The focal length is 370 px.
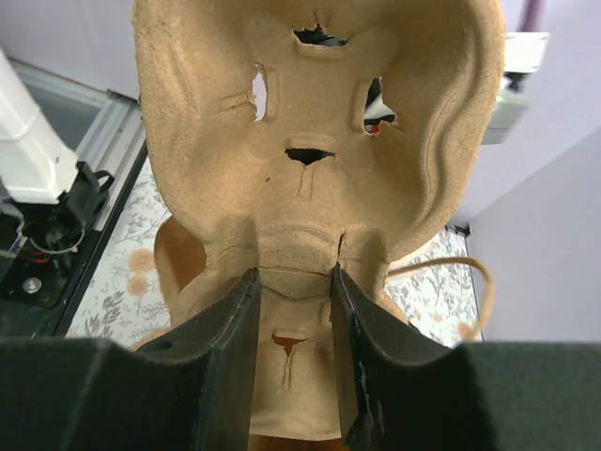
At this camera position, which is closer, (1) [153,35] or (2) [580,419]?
(2) [580,419]

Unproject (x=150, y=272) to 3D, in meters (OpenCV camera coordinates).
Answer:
(-0.224, 0.063, 0.549)

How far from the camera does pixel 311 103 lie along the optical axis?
0.141 metres

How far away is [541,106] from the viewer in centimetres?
63.2

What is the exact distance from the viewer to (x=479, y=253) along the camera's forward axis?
2.741 ft

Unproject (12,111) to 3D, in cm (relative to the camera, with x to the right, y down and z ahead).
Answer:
(-25.6, -10.5, 32.4)

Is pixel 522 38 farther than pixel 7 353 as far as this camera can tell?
Yes

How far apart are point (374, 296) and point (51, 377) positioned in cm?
12.1

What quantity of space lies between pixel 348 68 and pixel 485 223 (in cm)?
82.6

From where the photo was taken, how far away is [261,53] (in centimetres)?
12.7

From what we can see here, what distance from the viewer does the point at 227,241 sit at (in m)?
0.140

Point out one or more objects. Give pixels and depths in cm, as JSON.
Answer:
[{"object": "pulp carrier", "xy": [310, 122], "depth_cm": 14.5}]

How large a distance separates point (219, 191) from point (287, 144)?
0.034 meters

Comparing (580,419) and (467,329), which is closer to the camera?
(580,419)

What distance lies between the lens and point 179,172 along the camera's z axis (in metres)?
0.123

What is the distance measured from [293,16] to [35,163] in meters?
0.366

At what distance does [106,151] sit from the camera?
0.624m

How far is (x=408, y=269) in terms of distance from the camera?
722 mm
